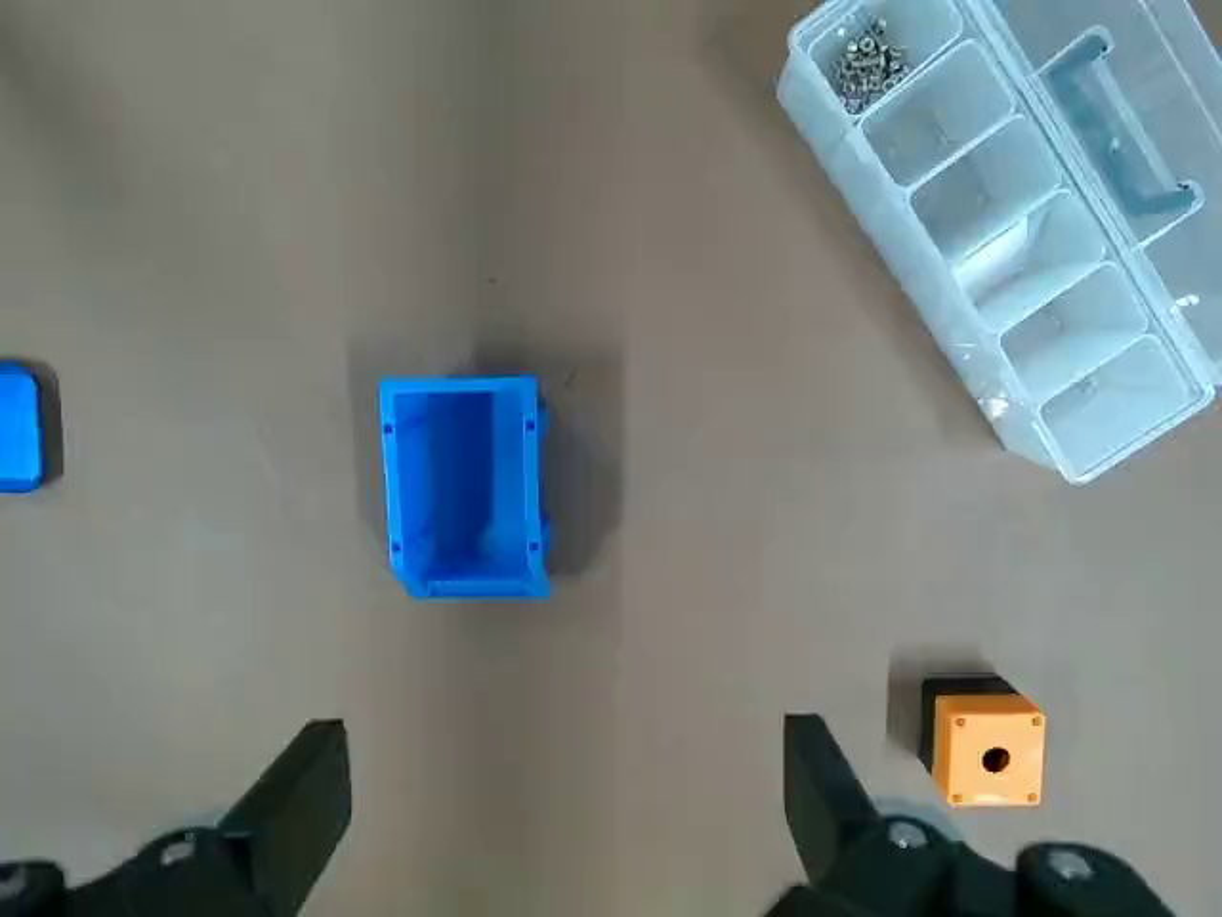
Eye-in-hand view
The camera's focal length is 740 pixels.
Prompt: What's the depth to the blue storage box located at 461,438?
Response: 607 mm

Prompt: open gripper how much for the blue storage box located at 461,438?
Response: 111 mm

